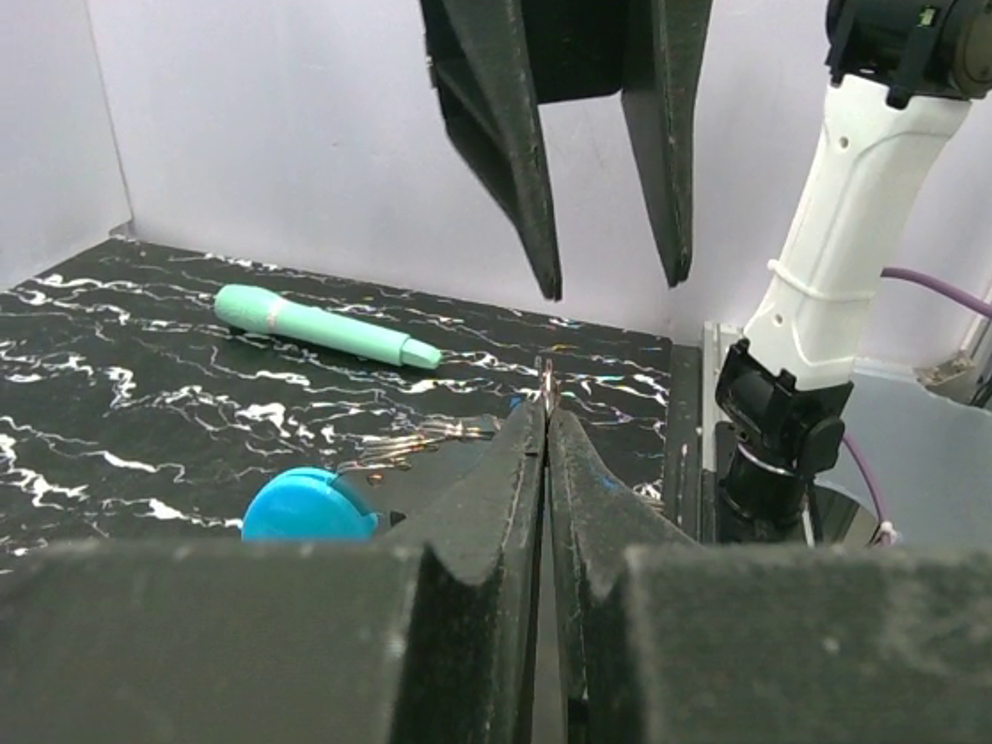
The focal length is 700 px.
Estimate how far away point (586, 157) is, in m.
0.740
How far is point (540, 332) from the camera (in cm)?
77.5
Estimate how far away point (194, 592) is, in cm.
3.2
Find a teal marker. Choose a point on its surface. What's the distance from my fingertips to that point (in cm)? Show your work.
Where the fingertips would meet: pixel (546, 422), depth ≈ 14.9 cm
Teal marker: pixel (254, 309), depth ≈ 69.0 cm
Ahead = object depth - fingertip depth = 69.0 - 14.9 = 54.1 cm
Right of the fingertips ≈ -29.7 cm
Down from the fingertips ≈ -4.6 cm
Straight-line distance = √(ahead² + right² + down²) = √(54.1² + (-29.7)² + (-4.6)²) = 61.9 cm
